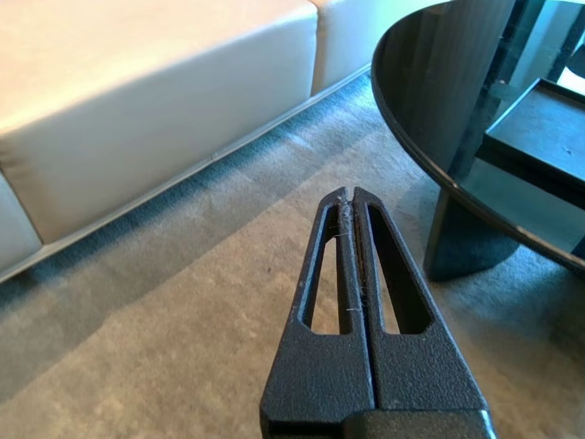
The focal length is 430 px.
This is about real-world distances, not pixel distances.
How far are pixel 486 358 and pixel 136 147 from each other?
0.811 m

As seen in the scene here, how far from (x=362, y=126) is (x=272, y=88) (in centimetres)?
41.9

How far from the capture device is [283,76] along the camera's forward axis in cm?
110.3

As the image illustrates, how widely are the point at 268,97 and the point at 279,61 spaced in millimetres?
91

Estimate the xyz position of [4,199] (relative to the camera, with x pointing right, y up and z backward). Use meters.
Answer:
(-0.464, 0.032, -0.722)

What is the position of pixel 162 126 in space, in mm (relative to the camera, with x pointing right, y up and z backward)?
(-256, 182, -874)

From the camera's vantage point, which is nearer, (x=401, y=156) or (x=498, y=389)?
(x=498, y=389)

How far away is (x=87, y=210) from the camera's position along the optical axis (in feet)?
2.793

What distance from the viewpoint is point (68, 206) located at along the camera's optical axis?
80.9 centimetres

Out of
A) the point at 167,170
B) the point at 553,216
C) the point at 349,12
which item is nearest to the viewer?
the point at 553,216

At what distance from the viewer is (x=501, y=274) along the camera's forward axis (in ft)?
3.276

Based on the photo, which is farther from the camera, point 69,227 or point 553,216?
point 69,227

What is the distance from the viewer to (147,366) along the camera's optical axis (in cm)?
83.4

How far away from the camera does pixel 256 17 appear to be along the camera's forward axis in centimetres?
96.8

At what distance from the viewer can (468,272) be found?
0.993 m

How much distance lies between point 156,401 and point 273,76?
764mm

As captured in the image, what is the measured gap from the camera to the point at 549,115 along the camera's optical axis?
0.677m

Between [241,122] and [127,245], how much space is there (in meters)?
0.400

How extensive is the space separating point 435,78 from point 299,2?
1.539ft

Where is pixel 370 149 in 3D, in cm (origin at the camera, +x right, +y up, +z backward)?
(24.3, 21.1, -132.1)

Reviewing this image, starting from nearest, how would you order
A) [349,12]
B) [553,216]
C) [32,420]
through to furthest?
[553,216] → [32,420] → [349,12]

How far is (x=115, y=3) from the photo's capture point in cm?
93.5

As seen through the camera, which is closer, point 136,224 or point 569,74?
point 569,74
